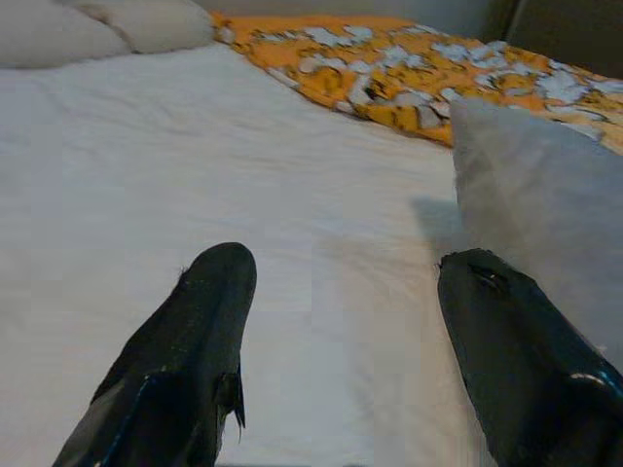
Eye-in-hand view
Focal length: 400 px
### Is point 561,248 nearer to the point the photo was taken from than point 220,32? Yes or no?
Yes.

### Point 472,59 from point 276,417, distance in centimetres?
114.9 cm.

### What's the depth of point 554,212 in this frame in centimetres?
29.9 cm.

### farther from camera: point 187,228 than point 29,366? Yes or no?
Yes.

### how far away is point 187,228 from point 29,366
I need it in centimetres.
20.3 cm.

